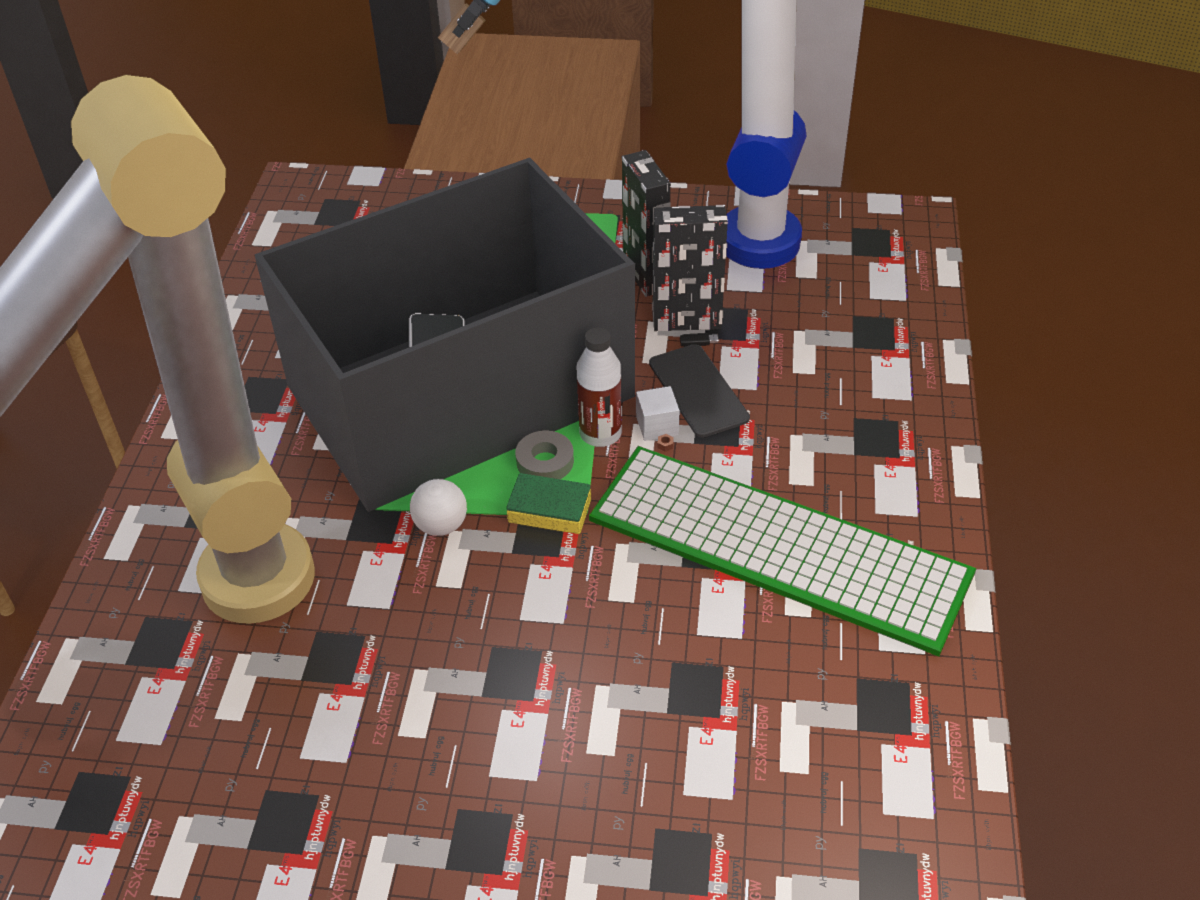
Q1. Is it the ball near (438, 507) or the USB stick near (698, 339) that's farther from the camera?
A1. the USB stick

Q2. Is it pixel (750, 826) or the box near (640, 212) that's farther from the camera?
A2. the box near (640, 212)

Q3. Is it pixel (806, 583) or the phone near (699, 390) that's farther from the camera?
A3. the phone near (699, 390)

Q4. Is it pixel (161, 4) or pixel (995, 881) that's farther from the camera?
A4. pixel (161, 4)

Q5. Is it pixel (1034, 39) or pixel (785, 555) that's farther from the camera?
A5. pixel (1034, 39)

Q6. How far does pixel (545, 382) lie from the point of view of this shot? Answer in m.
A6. 1.68 m

